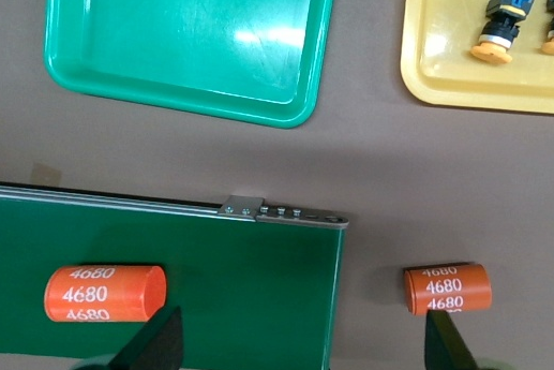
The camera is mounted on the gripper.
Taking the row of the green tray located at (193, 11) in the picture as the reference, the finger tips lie below it.
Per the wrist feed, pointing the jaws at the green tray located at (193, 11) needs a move up.
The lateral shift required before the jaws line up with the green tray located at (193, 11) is 4.8 inches left.
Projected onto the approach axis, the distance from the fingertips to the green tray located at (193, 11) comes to 10.0 inches.
